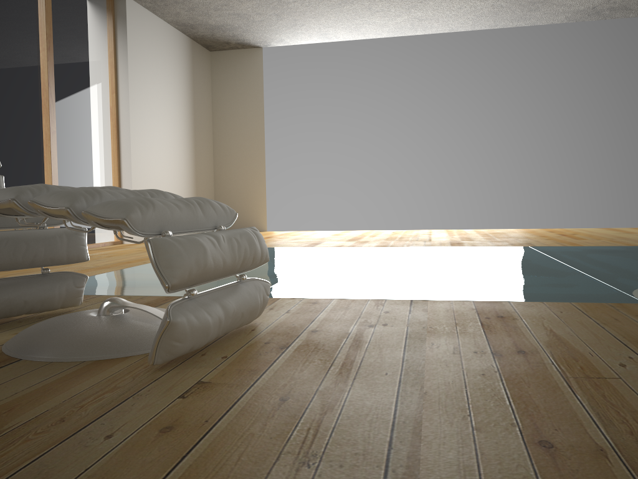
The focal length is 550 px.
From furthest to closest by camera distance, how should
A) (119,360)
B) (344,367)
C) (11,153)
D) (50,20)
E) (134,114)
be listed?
1. (134,114)
2. (50,20)
3. (11,153)
4. (119,360)
5. (344,367)

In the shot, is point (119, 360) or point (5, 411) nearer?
point (5, 411)

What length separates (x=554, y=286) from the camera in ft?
7.60

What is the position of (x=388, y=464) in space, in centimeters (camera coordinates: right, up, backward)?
(10, -34, -78)

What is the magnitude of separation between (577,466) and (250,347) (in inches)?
33.8

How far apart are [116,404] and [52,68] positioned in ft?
14.0

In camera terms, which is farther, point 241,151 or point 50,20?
point 241,151

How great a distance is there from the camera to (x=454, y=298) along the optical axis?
209 centimetres

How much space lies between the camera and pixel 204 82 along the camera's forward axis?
7.29 meters

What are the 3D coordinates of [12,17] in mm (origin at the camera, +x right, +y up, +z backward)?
(-2309, 1550, -4165)

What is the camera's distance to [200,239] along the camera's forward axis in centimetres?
135

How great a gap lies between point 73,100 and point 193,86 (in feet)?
7.41

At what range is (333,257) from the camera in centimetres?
371

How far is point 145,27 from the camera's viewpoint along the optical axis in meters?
5.80

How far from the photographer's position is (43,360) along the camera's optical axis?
1346 mm

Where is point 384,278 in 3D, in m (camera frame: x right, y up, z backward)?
(0.32, -0.27, -2.66)

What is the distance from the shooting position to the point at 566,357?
4.23 feet

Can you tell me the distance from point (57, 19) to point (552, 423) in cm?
499

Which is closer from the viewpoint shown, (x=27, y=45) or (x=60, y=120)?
(x=27, y=45)

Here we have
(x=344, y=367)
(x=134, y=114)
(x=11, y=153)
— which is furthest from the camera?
(x=134, y=114)

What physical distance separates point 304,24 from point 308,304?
512cm

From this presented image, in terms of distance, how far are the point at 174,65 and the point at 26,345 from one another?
5.54 m

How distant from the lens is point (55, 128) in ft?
15.0
